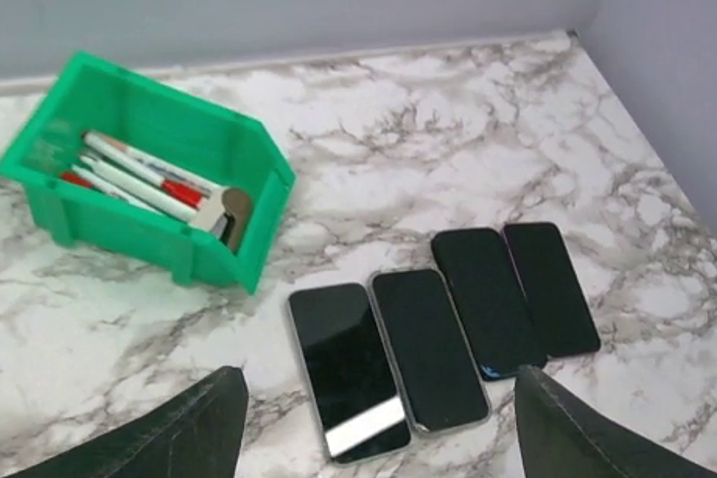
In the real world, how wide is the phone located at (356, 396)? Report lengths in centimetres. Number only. 6.7
